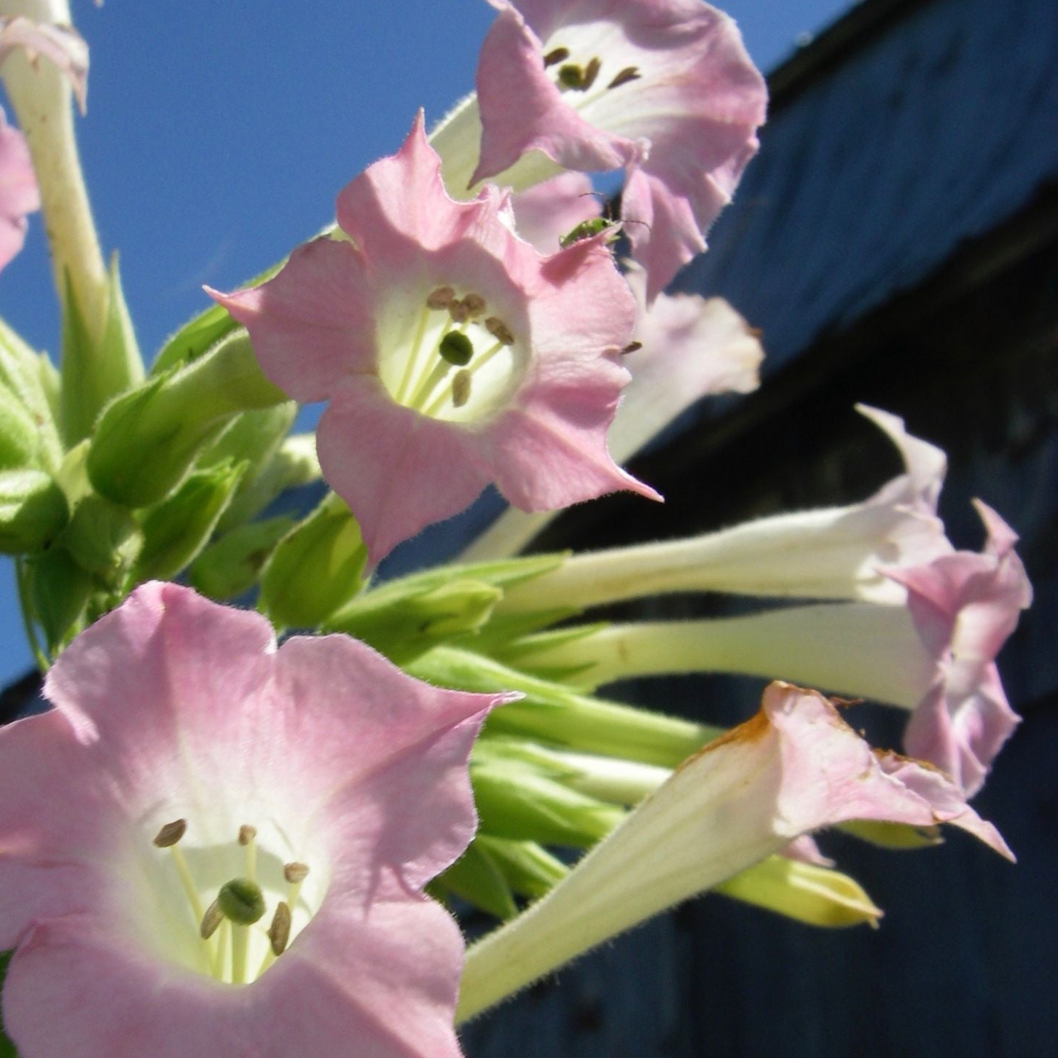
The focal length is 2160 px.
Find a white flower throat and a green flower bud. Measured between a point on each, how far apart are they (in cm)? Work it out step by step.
White flower throat: pixel (241, 906), depth ≈ 14.3 cm
Green flower bud: pixel (173, 422), depth ≈ 16.5 cm
Difference across the image ≈ 3.4 cm
Depth difference = 16.5 − 14.3 = 2.2 cm
Straight-line distance = √(difference across the image² + depth difference²) = √(3.4² + 2.2²) = 4.0 cm
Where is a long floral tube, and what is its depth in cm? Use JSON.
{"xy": [713, 834], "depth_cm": 15.2}
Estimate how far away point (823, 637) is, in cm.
20.7
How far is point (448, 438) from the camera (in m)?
0.14
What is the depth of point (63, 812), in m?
0.13
